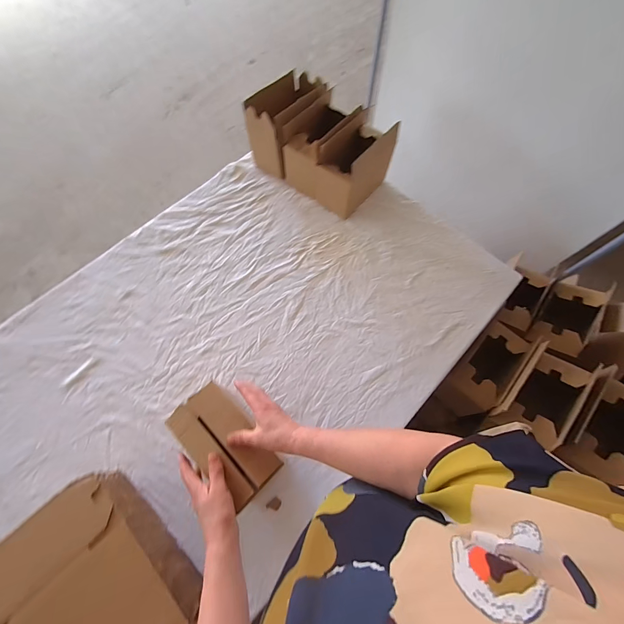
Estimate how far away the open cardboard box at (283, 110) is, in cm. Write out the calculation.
Edge pixels: (304, 72), (257, 166)
Actual size ≈ 29.9 cm
Size in the image = sqrt((304 - 257)^2 + (166 - 72)^2) = 105 px
Focal length ≈ 310 px
Distance = focal length * actual size / size in the image = 310 * 29.9 / 105 = 88.3 cm
